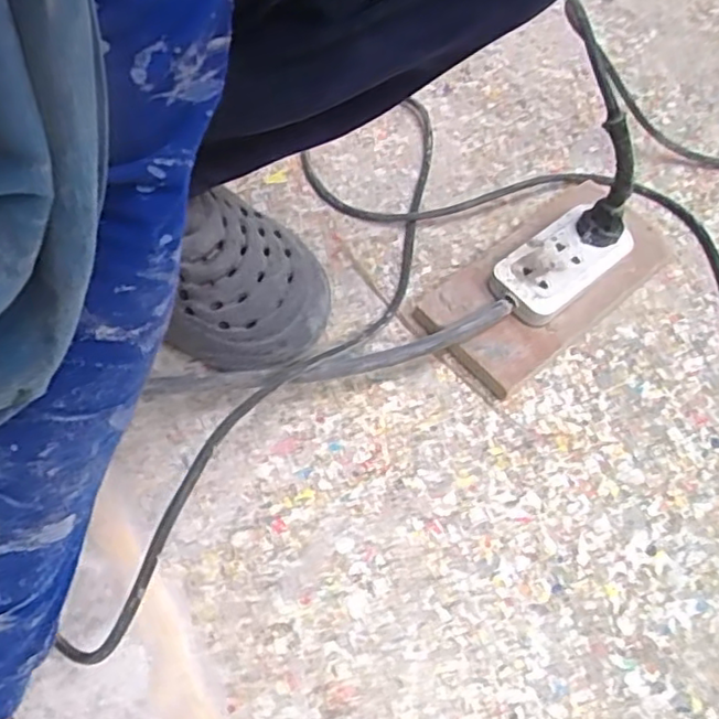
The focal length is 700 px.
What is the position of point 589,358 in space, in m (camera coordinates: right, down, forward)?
(0.183, 0.000, 0.553)

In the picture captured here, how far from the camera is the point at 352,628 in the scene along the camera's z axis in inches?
17.76

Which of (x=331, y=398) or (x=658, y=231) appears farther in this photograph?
(x=658, y=231)

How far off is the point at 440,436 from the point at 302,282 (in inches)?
6.01

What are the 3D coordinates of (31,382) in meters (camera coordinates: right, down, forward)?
(-0.121, 0.008, 0.256)

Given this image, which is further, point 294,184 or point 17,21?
point 294,184

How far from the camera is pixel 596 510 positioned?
49.5 centimetres

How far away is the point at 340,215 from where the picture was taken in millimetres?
612

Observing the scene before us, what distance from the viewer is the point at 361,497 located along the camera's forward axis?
49.4 centimetres

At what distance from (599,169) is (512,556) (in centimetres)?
37.6

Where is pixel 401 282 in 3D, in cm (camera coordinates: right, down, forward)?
(3.6, -6.4, 58.4)

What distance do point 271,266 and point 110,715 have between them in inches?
12.21

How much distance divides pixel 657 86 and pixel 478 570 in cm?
55.0

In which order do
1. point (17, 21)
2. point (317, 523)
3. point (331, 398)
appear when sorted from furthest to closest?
1. point (331, 398)
2. point (317, 523)
3. point (17, 21)

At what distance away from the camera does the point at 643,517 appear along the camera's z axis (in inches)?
19.50

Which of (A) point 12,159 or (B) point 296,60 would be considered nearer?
(A) point 12,159

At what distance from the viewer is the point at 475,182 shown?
2.089ft

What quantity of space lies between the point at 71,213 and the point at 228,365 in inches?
11.54

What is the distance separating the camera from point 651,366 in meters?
0.56

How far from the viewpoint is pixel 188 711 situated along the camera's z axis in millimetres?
420

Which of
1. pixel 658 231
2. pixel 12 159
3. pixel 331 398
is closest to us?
pixel 12 159

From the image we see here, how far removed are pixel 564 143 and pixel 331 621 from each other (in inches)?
19.25

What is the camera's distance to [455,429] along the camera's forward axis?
52.1cm
